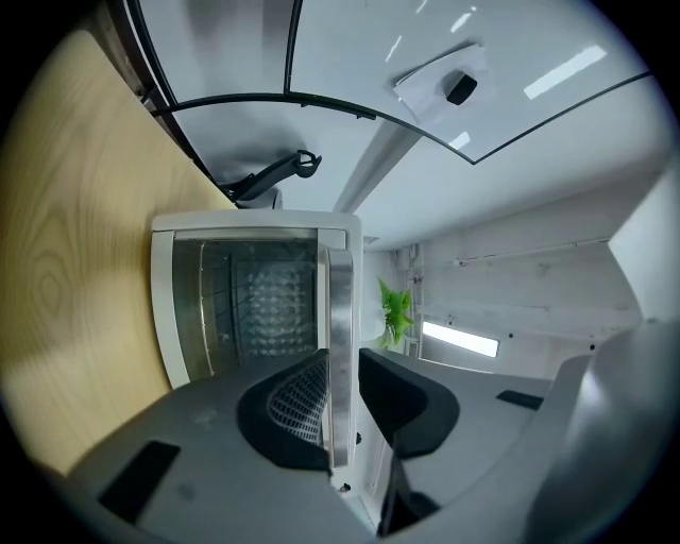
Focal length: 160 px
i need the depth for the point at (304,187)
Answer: It's about 137.5 cm away.
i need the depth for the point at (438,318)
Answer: It's about 254.5 cm away.
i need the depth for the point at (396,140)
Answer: It's about 81.7 cm away.
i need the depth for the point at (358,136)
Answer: It's about 81.4 cm away.
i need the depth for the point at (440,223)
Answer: It's about 179.3 cm away.
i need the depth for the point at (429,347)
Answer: It's about 274.3 cm away.
